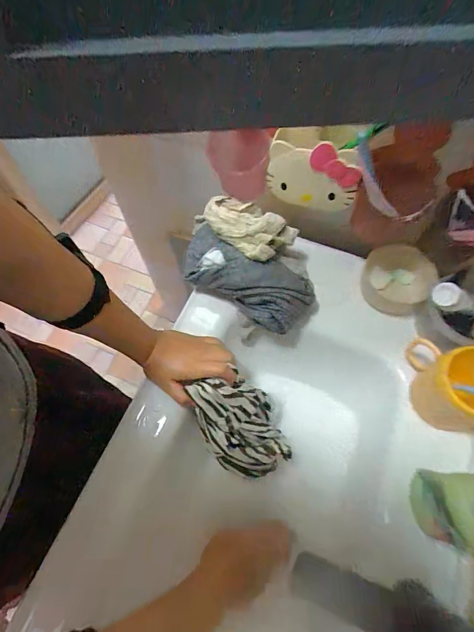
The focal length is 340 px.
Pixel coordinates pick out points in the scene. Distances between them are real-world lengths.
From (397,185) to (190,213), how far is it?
396mm

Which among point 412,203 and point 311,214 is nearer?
point 412,203

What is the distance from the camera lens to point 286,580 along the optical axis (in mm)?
487

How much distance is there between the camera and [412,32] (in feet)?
0.726

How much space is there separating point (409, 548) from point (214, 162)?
0.606 meters

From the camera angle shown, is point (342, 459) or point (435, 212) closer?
point (435, 212)

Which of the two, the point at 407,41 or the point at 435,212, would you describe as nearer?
the point at 407,41

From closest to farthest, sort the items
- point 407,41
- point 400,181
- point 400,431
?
point 407,41
point 400,181
point 400,431

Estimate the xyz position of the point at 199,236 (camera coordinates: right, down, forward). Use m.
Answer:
(-0.058, -0.122, 0.522)

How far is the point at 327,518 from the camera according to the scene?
1.700 feet

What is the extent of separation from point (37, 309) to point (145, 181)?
0.421 metres

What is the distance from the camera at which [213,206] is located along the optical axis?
48.3cm

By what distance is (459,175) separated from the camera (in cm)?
42.0

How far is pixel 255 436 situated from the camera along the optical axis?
19.54 inches

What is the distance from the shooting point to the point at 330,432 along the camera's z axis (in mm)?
569

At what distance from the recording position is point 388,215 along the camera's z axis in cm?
49.2

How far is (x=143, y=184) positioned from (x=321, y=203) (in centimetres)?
37.8

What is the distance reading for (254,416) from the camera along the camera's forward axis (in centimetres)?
50.4

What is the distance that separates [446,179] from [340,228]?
0.490 ft

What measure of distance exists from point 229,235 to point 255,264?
0.059 m

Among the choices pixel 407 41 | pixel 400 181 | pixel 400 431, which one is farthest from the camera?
pixel 400 431

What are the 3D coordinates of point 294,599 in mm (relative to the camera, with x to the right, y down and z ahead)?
(79, 392, 469)

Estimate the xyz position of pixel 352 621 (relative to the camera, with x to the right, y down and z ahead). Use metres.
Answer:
(0.148, 0.390, 0.434)
